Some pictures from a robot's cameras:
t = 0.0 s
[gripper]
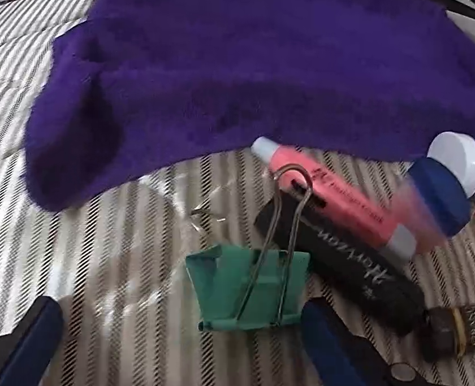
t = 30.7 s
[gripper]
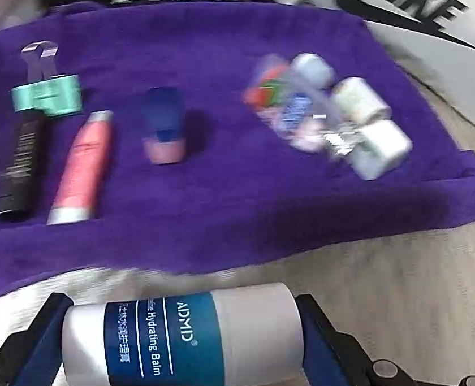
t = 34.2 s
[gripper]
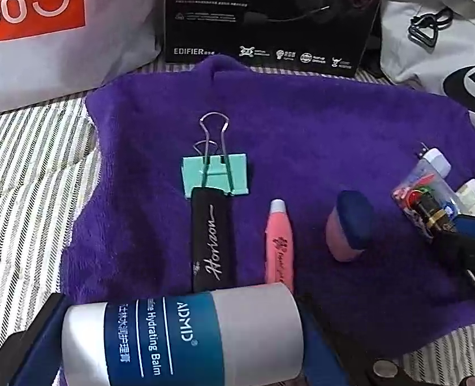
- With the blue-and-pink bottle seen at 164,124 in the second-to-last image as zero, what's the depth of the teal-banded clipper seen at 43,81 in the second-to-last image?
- 1.1 inches.
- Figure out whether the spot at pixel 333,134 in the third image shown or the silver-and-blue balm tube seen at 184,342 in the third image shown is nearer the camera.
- The silver-and-blue balm tube seen at 184,342 in the third image shown.
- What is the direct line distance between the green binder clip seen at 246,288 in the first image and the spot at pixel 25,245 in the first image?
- 3.5 inches.
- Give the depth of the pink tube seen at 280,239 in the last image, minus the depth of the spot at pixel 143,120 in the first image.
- 2.3 inches.
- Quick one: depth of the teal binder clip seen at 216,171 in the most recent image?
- 8.8 inches.
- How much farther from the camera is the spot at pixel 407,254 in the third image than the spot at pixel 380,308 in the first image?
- 4.0 inches.
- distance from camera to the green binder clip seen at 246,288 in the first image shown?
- 4.3 inches.
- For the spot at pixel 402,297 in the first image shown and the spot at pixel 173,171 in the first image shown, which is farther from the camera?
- The spot at pixel 173,171 in the first image shown.
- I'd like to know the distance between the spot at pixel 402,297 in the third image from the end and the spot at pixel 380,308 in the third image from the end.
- 0.4 inches.
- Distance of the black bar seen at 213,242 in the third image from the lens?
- 7.6 inches.
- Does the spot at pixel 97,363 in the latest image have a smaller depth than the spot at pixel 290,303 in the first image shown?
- Yes.
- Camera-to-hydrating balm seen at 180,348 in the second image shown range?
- 3.6 inches.
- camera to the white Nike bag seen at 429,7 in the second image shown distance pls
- 9.5 inches.
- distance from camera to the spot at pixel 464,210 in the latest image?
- 8.6 inches.
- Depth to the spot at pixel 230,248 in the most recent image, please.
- 7.9 inches.
